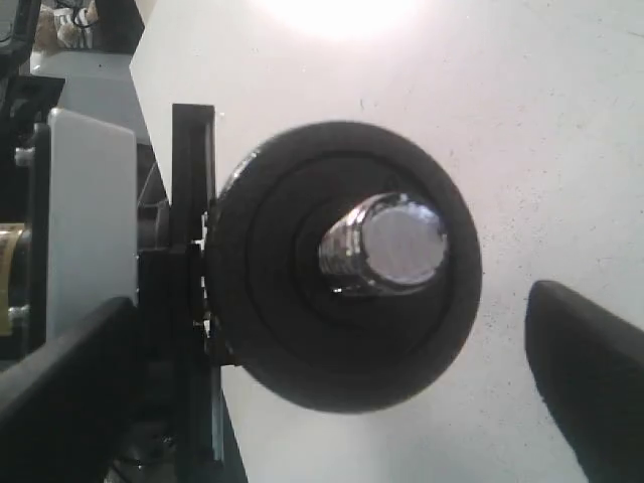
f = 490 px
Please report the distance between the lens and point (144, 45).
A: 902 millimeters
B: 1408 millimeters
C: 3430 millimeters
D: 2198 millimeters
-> A
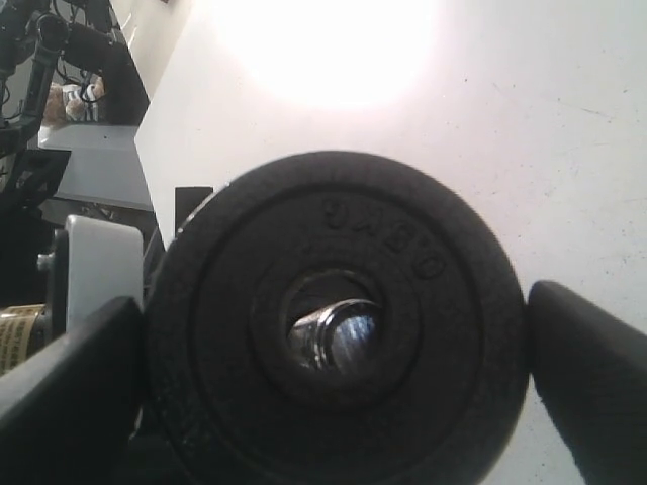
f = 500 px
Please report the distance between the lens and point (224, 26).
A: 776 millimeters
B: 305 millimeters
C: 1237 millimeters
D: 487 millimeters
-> A
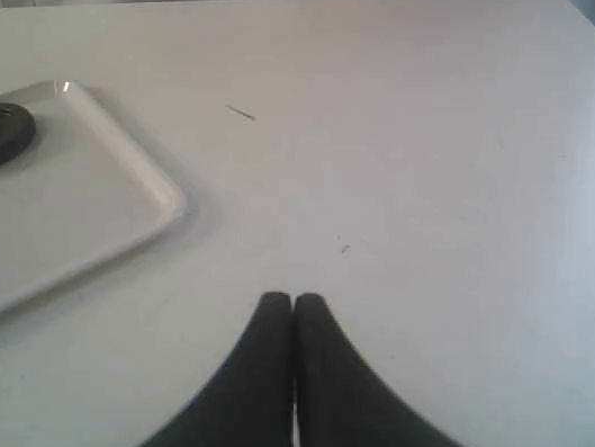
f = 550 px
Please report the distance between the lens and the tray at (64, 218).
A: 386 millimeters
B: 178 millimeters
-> A
